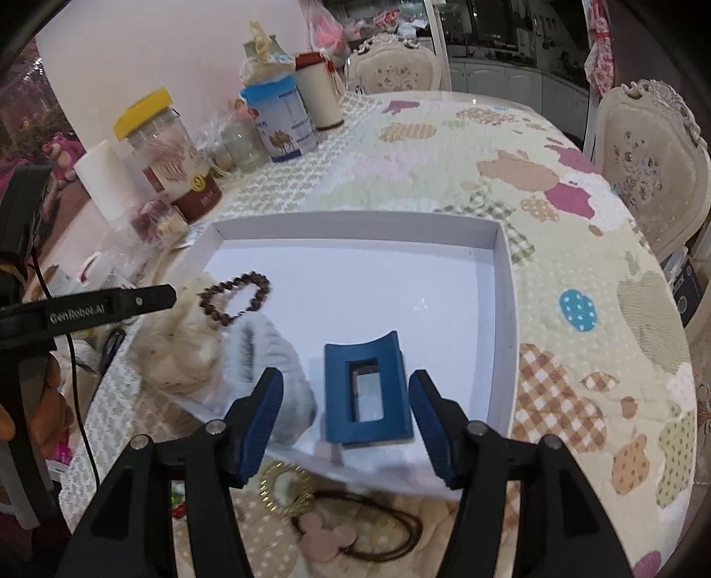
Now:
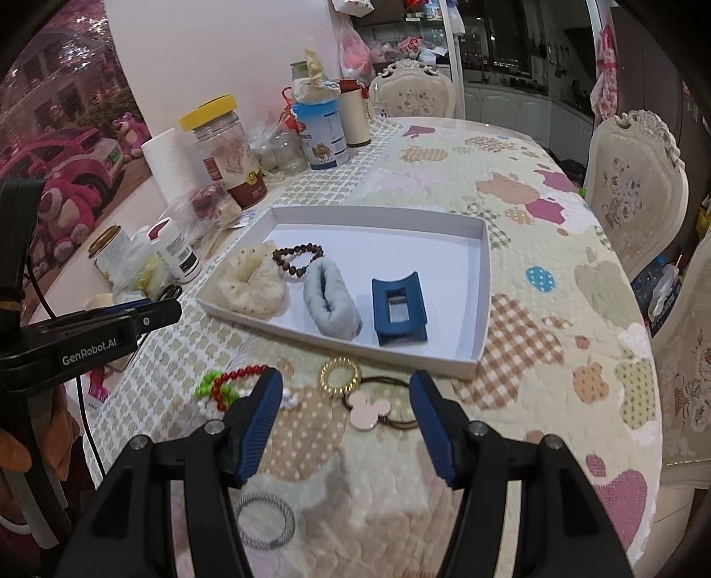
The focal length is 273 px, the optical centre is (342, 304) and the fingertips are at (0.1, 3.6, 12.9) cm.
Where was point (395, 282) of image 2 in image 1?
[363, 346]
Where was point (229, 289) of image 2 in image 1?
[149, 355]
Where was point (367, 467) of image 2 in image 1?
out of view
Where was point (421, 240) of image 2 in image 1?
[409, 256]
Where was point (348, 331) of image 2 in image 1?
[290, 430]
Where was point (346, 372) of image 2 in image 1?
[296, 480]
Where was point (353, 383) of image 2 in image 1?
[305, 497]
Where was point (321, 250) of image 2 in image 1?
[266, 283]
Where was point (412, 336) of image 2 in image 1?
[386, 439]
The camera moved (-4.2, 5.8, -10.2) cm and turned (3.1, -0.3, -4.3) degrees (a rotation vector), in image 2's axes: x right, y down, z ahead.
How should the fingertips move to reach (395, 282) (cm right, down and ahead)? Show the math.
In image 1: (363, 346)
Lens distortion: small
With the camera's turn undone = (363, 346) rotated by (-3.1, 0.3, 4.3) degrees = (361, 363)
Disparity in y = 363 − 282 = 81 px
Pixels from centre = 363 − 304 = 59 px
Depth = (focal length × move down − pixels from centre × move ahead) / disparity = (273 × 5.8 − 59 × (-10.2)) / 81 = (1583.4 − (-601.8)) / 81 = 2185.2 / 81 = 27.0 cm
Right of the camera = (x − centre x) × depth / focal length = (395 − 342) × 27.0 / 273 = 5.2 cm
Down from the camera = (y − centre y) × depth / focal length = (282 − 304) × 27.0 / 273 = -2.2 cm
Offset = (right, down, depth) − fingertips = (5.2, -2.2, 27.0) − (0.1, 3.6, 12.9) = (5.1, -5.8, 14.1) cm
Between the fingers? no
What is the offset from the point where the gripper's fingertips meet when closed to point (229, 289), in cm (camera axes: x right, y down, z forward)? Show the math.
In image 1: (149, 355)
Lens distortion: too large to triangulate
Depth by eye ≈ 29.2 cm
Right of the camera ≈ -12.9 cm
Down from the camera ≈ -1.6 cm
Offset = (right, down, depth) − fingertips = (-12.9, -1.6, 29.2) − (0.1, 3.6, 12.9) = (-13.0, -5.2, 16.3) cm
Between the fingers? no
